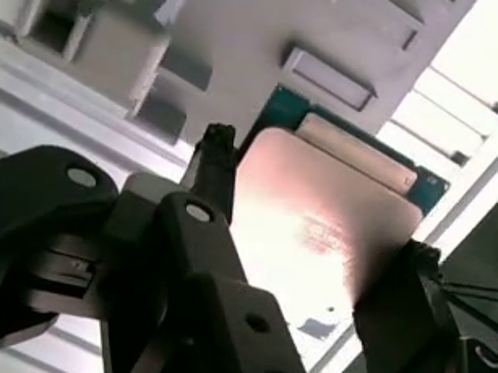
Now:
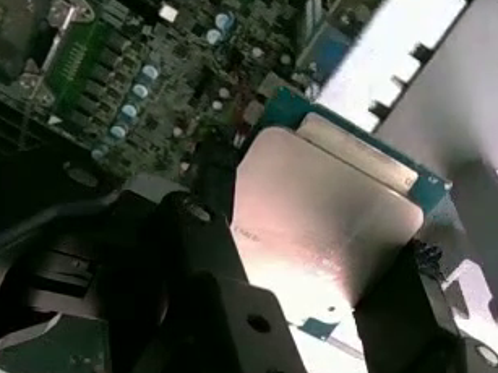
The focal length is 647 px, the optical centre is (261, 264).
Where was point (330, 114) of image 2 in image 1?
moved
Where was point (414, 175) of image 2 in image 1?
moved
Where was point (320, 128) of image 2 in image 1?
moved
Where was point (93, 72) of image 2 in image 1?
out of view
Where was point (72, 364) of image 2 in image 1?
out of view
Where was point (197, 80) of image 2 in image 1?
out of view
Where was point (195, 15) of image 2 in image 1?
out of view
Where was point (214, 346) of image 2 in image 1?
on the gripper
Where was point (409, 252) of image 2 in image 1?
on the gripper
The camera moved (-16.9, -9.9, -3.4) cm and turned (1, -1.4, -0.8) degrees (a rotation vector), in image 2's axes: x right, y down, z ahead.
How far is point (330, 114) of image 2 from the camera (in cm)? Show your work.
Match in image 1: it moved, so can't triangulate
Depth by eye ≈ 13.5 cm
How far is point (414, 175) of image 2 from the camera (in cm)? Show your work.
Match in image 1: it moved, so can't triangulate
Depth by eye ≈ 14.0 cm
